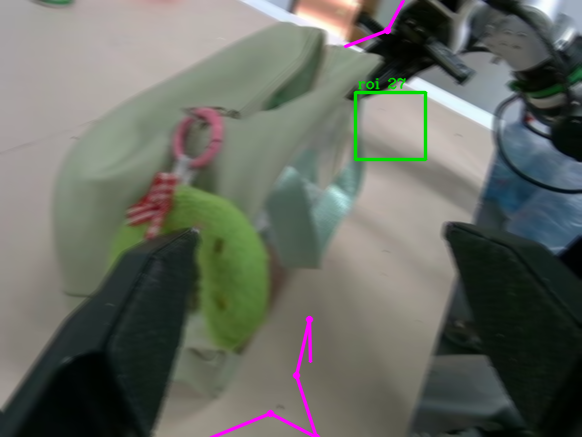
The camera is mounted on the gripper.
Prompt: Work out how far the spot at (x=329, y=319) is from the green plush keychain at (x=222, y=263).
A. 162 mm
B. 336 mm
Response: A

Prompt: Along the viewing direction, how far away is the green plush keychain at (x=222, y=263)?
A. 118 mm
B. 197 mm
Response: A

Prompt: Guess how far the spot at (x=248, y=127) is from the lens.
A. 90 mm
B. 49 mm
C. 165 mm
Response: C

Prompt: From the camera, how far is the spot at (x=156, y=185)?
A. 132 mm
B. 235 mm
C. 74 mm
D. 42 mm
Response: A

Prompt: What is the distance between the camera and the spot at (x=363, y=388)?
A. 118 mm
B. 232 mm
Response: B

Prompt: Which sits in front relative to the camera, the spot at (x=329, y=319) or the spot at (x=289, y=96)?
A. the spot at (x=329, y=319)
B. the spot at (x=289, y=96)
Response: B

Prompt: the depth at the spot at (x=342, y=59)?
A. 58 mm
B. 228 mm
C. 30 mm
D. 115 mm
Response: B

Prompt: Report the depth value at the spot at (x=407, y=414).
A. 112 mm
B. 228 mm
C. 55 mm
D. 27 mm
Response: B

